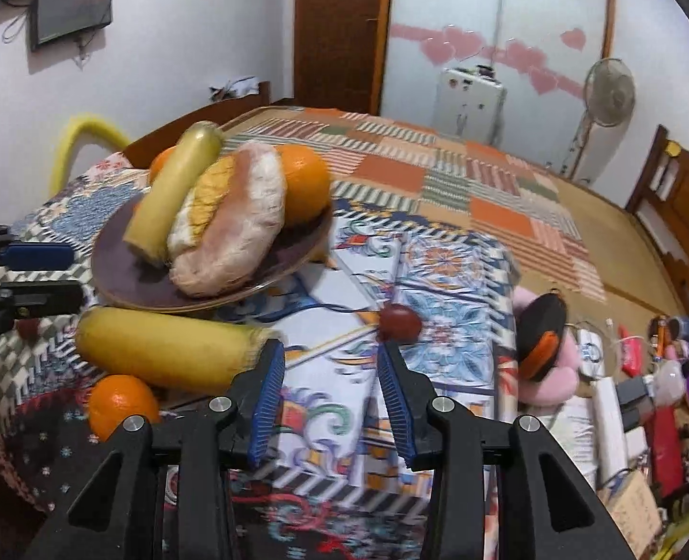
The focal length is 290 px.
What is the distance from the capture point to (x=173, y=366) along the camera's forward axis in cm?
10.2

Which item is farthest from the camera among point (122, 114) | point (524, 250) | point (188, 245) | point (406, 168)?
point (122, 114)

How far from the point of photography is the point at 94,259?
0.510 feet

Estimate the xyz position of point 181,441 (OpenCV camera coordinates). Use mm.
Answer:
(-43, 43, 61)

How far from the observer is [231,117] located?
3.262ft

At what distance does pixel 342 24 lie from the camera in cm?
180.5

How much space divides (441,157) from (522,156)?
50.49 inches

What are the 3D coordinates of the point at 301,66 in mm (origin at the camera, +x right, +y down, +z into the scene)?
(-367, -1970, 2181)

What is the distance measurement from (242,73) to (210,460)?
2429mm

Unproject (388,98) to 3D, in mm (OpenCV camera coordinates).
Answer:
(319, -1233, 1730)

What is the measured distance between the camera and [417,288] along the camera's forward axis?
195 millimetres

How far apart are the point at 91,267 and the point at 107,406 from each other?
0.119 metres

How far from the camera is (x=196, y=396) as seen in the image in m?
0.126

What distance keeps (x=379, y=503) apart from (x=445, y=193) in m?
0.696

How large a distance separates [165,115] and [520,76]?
2.155m

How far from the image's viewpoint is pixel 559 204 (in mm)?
769

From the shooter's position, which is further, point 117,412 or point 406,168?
point 406,168

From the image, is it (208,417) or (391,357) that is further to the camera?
(391,357)

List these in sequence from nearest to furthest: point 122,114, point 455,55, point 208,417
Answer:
point 208,417 < point 122,114 < point 455,55

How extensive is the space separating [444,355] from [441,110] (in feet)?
5.413

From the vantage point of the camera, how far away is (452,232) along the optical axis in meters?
0.245

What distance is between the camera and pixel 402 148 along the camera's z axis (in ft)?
2.850
